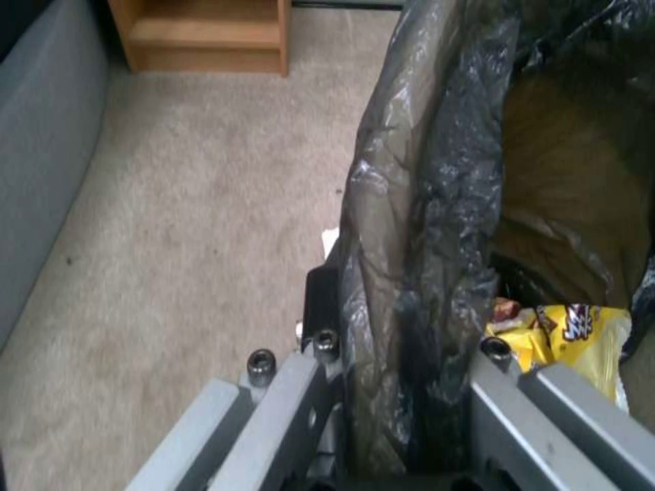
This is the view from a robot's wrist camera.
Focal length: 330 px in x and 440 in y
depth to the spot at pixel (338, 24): 102 cm
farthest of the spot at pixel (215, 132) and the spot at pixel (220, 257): The spot at pixel (215, 132)
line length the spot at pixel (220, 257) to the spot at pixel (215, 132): 27 cm
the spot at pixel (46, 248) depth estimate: 58 cm
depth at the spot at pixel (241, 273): 60 cm
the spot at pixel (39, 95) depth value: 55 cm
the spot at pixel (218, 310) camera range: 56 cm
